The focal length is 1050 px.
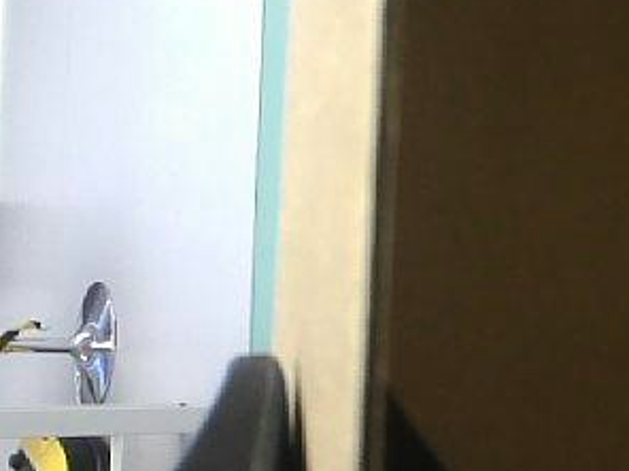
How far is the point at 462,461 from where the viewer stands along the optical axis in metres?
0.167

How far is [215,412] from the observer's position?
103 mm

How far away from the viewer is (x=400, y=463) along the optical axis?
92 millimetres

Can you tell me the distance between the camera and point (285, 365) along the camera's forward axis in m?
0.113
